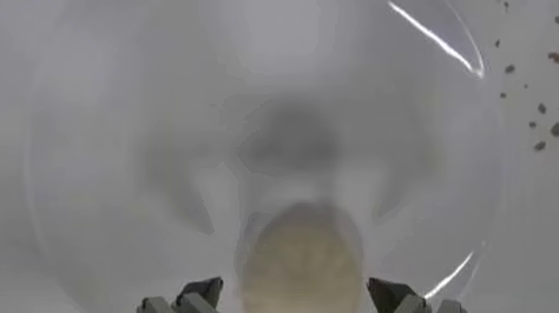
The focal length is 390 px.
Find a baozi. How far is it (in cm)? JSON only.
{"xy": [300, 261], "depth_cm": 27.4}
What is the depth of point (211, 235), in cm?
26.9
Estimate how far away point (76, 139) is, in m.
0.255
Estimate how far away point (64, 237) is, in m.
0.258
